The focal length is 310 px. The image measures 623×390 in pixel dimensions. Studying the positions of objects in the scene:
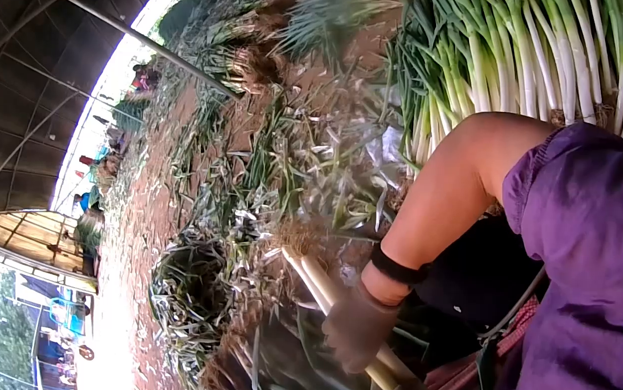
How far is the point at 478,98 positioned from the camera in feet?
2.44

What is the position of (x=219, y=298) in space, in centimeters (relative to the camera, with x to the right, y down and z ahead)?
(-64.0, 69.0, 195.4)

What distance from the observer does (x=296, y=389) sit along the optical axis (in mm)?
692

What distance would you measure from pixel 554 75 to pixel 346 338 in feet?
2.43

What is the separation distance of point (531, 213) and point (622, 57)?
0.68 m

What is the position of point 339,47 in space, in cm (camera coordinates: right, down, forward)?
(17.0, -104.4, 201.3)

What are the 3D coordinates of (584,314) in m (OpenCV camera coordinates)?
(0.200, 0.089, 0.149)

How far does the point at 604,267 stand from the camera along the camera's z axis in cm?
10.6

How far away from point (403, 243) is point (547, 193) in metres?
0.17

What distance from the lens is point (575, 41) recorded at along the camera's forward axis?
44.2 centimetres

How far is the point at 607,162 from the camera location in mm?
122

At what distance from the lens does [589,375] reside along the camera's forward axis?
117 mm

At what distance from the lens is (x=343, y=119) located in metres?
1.68

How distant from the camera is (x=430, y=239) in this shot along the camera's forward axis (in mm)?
299

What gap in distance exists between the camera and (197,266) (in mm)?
2167
